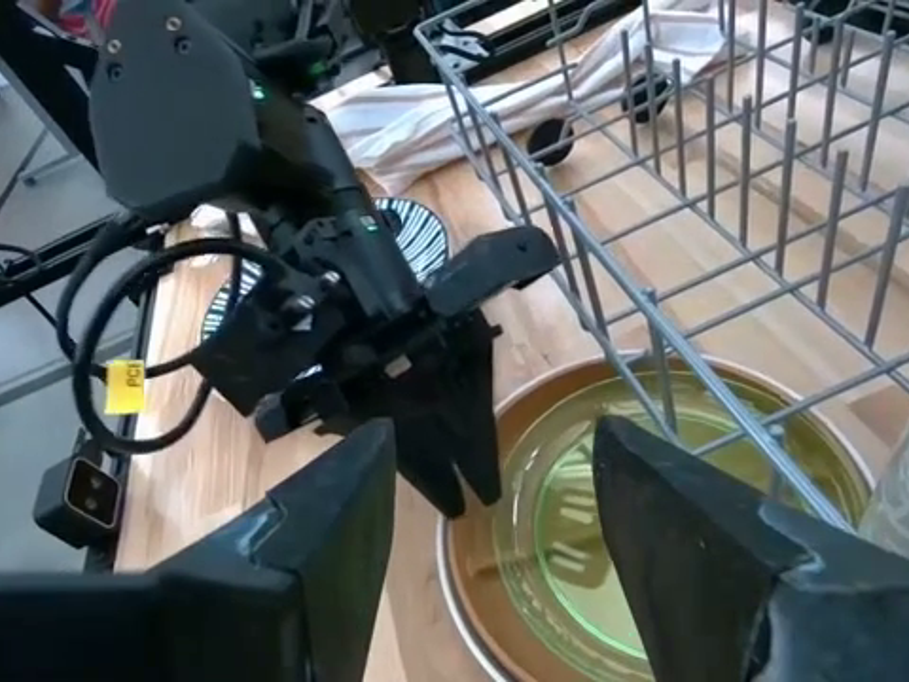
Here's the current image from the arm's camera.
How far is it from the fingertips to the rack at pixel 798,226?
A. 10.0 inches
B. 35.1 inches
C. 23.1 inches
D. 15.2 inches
D
